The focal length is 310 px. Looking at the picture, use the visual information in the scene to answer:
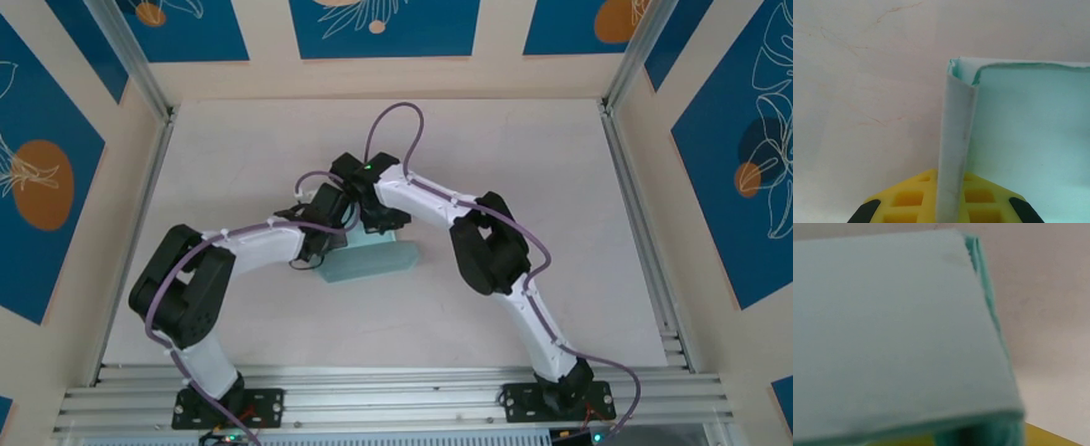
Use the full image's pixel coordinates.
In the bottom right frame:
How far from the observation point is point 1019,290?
10.4cm

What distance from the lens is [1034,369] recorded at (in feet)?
0.369

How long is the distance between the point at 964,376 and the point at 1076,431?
0.083m

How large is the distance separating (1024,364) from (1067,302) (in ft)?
0.091

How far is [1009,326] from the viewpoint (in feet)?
0.351

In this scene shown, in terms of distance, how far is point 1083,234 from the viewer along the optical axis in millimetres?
100

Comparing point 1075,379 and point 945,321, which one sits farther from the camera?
point 1075,379

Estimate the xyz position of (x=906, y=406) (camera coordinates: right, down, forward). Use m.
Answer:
(-0.007, 0.014, 0.061)

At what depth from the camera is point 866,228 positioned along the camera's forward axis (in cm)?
9.4

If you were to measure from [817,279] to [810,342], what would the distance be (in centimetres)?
2.0

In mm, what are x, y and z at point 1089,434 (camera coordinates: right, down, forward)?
(62, 42, 123)

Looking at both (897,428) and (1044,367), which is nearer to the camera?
(897,428)

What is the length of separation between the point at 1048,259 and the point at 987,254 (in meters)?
0.022

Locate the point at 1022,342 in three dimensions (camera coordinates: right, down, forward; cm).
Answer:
(2.9, 0.3, 10.9)

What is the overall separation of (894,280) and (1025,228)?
49 millimetres

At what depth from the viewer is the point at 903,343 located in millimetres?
68

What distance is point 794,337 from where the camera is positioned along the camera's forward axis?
0.232ft

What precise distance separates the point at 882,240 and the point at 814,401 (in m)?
0.050

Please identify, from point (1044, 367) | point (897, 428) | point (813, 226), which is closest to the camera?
point (897, 428)

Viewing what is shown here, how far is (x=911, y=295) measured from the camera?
7.6 cm

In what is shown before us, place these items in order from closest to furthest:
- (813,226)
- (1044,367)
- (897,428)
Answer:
(897,428), (813,226), (1044,367)

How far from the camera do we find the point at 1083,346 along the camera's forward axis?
11.2cm

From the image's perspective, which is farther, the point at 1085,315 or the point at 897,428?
the point at 1085,315
